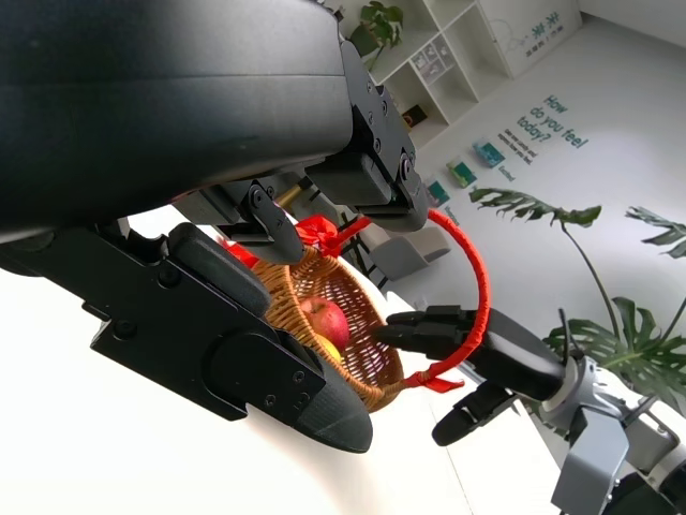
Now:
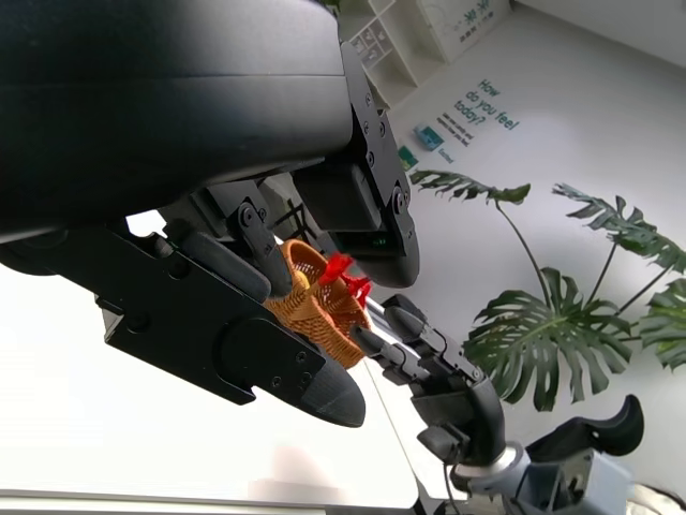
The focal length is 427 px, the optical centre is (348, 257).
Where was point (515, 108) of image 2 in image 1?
[583, 126]
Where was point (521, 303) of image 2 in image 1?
[588, 333]
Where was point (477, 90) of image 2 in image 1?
[542, 106]
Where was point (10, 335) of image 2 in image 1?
[76, 357]
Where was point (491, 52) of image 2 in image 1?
[559, 67]
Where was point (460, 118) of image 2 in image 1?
[523, 135]
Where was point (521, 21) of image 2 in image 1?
[593, 35]
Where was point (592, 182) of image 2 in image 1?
[670, 206]
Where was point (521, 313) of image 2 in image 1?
[588, 345]
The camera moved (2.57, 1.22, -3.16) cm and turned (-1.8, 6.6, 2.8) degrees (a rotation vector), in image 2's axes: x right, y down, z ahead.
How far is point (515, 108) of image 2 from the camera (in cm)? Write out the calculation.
In image 1: (583, 126)
Lens distortion: small
Without the rotation = (583, 126) rotated by (1.8, -6.6, -2.8) degrees = (518, 109)
Parallax in x = 518 - 515 = 3 px, too small to triangulate
Depth by eye: about 336.2 cm
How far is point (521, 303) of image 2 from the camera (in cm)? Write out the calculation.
In image 1: (588, 333)
Lens distortion: small
Without the rotation = (588, 333) rotated by (1.8, -6.6, -2.8) degrees = (529, 306)
Parallax in x = 529 - 521 = 8 px, too small to triangulate
Depth by eye: about 168.7 cm
